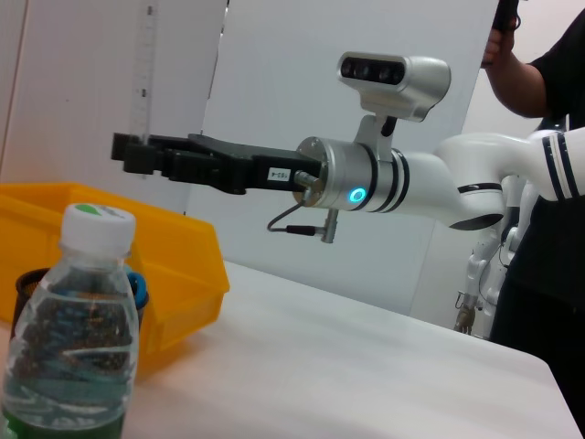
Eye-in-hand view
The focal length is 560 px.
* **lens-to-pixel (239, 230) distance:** 93.3 cm
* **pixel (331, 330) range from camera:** 70.6 cm
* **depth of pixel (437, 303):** 258.4 cm
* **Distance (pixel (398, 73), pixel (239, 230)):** 55.8 cm
